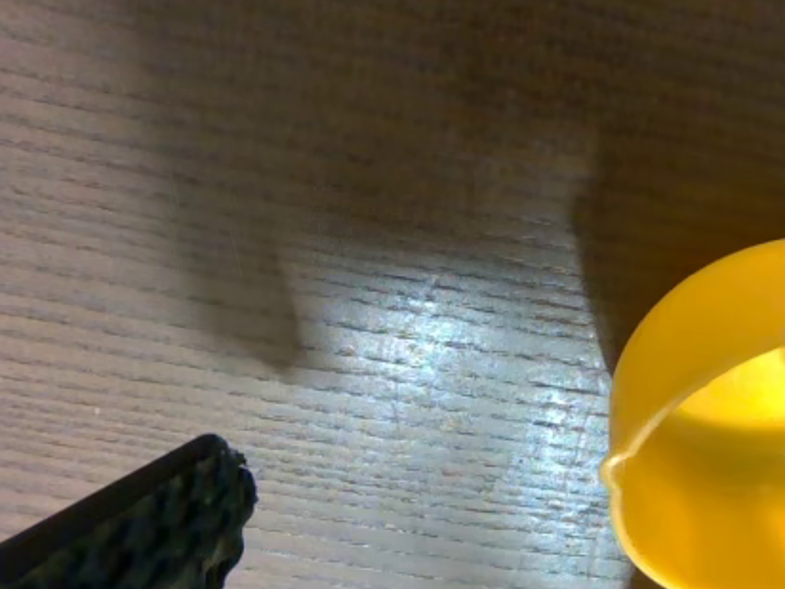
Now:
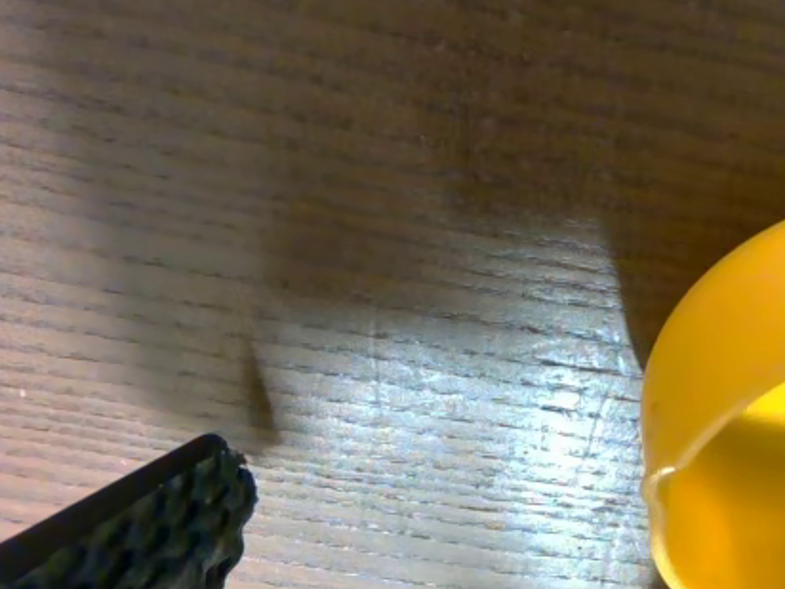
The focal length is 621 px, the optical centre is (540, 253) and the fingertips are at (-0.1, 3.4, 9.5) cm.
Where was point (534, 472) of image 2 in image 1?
[528, 478]
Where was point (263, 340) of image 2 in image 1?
[301, 365]
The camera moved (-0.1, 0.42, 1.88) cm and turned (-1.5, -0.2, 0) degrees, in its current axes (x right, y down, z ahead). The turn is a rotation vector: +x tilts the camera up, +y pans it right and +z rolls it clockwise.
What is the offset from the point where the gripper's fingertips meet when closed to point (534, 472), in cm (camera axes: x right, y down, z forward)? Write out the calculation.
Same point in image 1: (528, 478)
Lens distortion: small
With the camera's turn undone = (528, 478) rotated by (1.5, 0.2, 0) degrees = (530, 460)
Disparity in y = 460 − 472 = -12 px
Pixels from centre = 460 − 253 = 207 px
Depth = (focal length × move down − pixels from centre × move ahead) / disparity = (621 × 0.42 − 207 × 1.88) / (-12) = (260.82 − 389.16) / (-12) = -128.34 / (-12) = 10.7 cm
Right of the camera = (x − centre x) × depth / focal length = (534 − 540) × 10.7 / 621 = -0.1 cm
Down from the camera = (y − centre y) × depth / focal length = (472 − 253) × 10.7 / 621 = 3.8 cm
From the fingertips = (right, down, depth) − fingertips = (-0.1, 3.8, 10.7) − (-0.1, 3.4, 9.5) = (0.0, 0.4, 1.2) cm
Between the fingers? maybe
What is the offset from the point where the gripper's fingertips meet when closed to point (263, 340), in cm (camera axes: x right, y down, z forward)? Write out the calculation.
Same point in image 1: (301, 365)
Lens distortion: small
With the camera's turn undone = (301, 365) rotated by (1.5, 0.2, 0) degrees = (305, 348)
Disparity in x = 305 − 263 = 42 px
Pixels from centre = 305 − 540 = -235 px
Depth = (focal length × move right − pixels from centre × move ahead) / disparity = (621 × (-0.1) − (-235) × 1.88) / 42 = (-62.1 − (-441.8)) / 42 = 379.7 / 42 = 9.0 cm
Right of the camera = (x − centre x) × depth / focal length = (263 − 540) × 9.0 / 621 = -4.0 cm
Down from the camera = (y − centre y) × depth / focal length = (340 − 253) × 9.0 / 621 = 1.3 cm
From the fingertips = (right, down, depth) − fingertips = (-4.0, 1.3, 9.0) − (-0.1, 3.4, 9.5) = (-3.9, -2.1, -0.5) cm
Between the fingers? no
